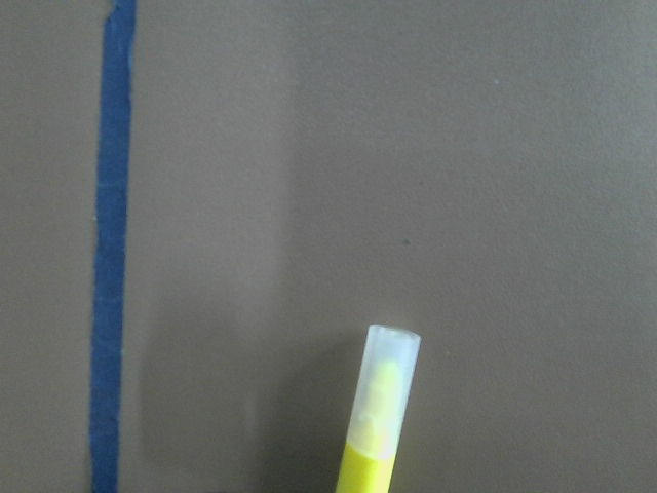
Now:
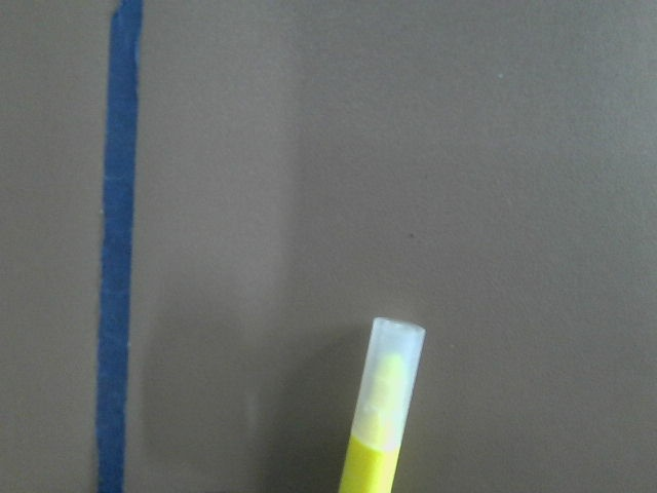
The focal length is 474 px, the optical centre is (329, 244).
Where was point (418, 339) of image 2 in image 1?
[413, 347]
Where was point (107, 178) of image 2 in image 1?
[100, 185]
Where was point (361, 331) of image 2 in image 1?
[357, 337]
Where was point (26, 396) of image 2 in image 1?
[19, 405]
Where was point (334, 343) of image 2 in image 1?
[329, 350]
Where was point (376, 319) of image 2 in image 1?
[371, 327]
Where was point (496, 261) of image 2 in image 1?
[492, 268]
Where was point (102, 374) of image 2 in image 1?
[96, 382]
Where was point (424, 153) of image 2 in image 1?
[419, 160]
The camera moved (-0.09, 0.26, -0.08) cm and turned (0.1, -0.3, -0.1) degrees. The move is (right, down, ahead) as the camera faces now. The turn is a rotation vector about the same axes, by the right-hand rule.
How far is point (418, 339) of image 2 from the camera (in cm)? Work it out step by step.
In image 1: (413, 347)
Lens distortion: small
Without the rotation = (413, 347) rotated by (-0.1, 0.3, 0.1) degrees = (415, 348)
Parallax in y = 348 - 339 = 9 px, too small to triangulate
Depth ≈ 14.7 cm
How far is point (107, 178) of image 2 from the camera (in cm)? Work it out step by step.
In image 1: (100, 185)
Lens distortion: small
Without the rotation = (100, 185) rotated by (-0.1, 0.3, 0.1) degrees = (103, 186)
Parallax in y = 186 - 178 = 8 px, too small to triangulate
Depth ≈ 15.1 cm
